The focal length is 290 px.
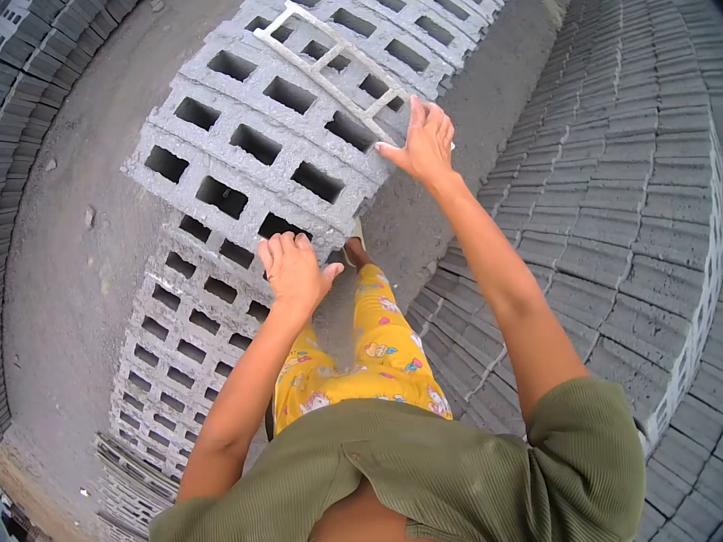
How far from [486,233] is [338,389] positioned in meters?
0.283

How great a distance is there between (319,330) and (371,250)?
0.393 metres

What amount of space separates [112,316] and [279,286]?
127.1cm

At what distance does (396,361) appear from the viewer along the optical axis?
1.700 ft

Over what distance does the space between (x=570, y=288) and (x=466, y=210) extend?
1.502ft

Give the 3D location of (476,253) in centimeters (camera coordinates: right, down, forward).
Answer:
(14.0, -2.1, 33.9)

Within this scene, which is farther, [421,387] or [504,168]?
[504,168]

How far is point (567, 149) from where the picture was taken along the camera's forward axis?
78.3 centimetres

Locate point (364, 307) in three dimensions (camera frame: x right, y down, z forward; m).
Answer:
(0.008, 0.084, 0.666)

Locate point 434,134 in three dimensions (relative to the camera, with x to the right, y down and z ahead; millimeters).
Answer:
(104, -194, 377)

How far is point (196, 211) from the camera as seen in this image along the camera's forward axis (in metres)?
0.392

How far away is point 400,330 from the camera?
590mm

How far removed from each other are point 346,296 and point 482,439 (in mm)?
1046

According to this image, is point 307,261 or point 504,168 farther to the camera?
point 504,168

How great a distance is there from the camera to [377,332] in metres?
0.589

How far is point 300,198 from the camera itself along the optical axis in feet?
1.403

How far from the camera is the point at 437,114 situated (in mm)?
373

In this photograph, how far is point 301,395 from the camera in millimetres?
416

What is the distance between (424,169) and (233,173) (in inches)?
10.99

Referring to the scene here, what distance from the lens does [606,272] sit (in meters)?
0.482
